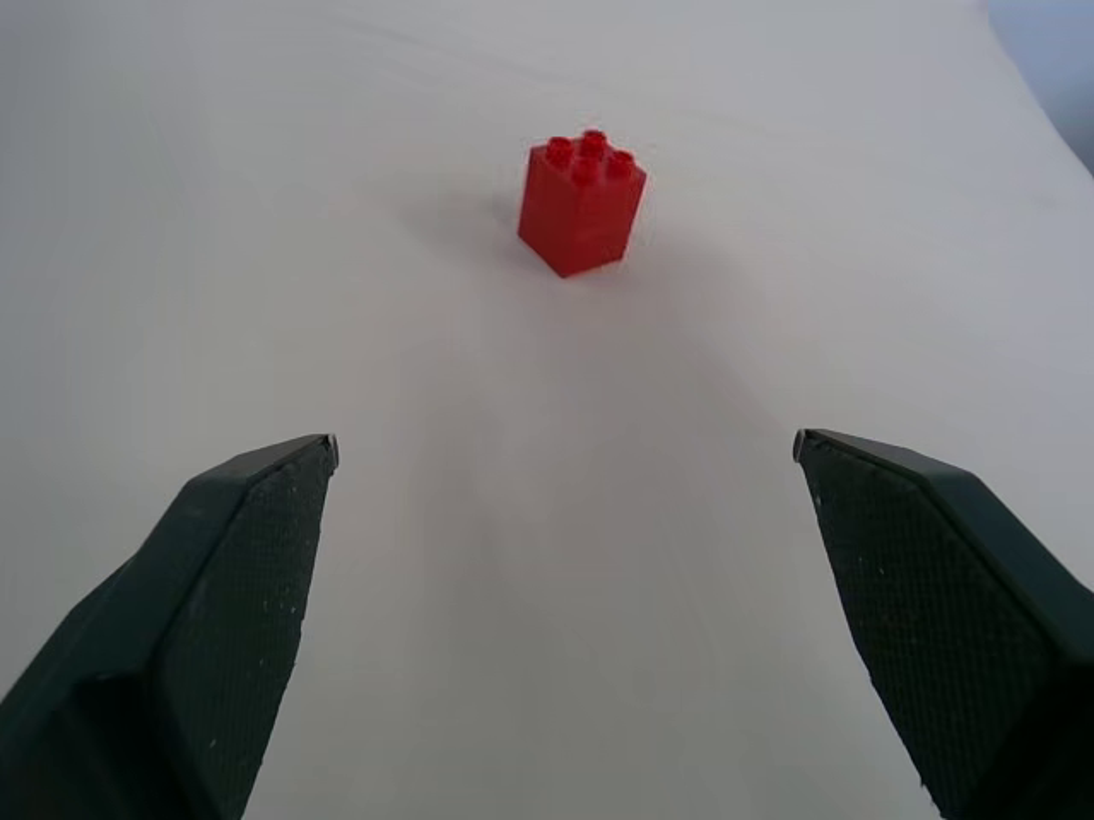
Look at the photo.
From this photo, how wide is the red cube? Roughly is fine. Answer in a sentence.
Answer:
For the red cube, the width is 42 mm.
How far does the camera sit from the red cube? Roughly is fine. Answer in a sentence.
Answer:
The distance from the camera to the red cube is 233 mm.
